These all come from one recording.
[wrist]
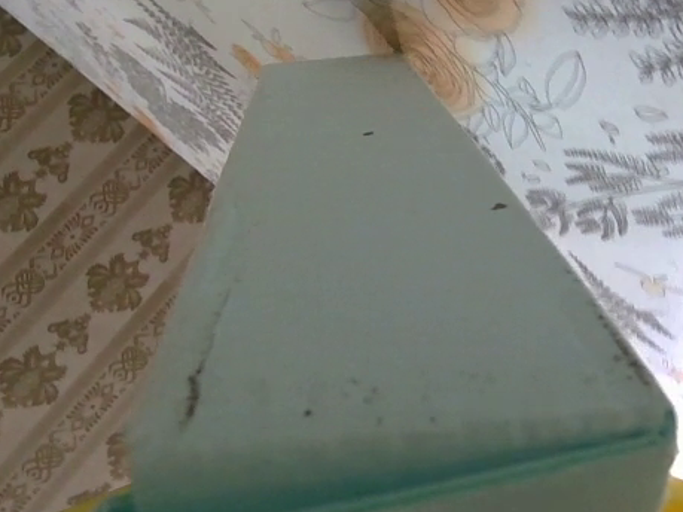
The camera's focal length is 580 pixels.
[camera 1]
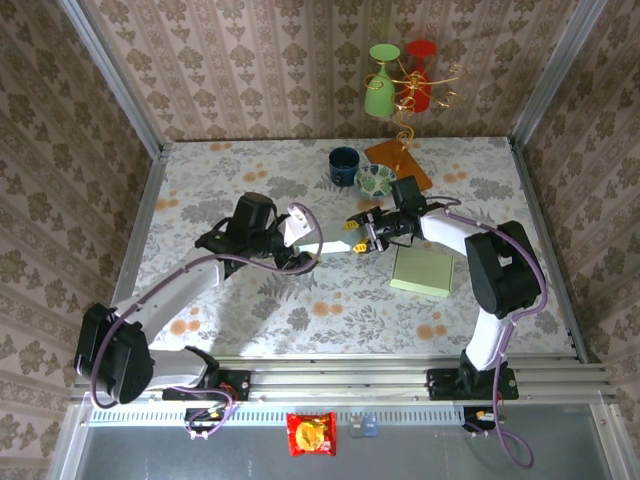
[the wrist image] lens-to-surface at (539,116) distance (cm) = 14.7
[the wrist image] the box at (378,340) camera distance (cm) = 5.5
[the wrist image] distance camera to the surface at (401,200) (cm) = 8.0
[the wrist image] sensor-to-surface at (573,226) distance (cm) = 18.3
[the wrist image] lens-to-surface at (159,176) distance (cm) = 71.1
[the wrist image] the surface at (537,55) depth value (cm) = 12.9
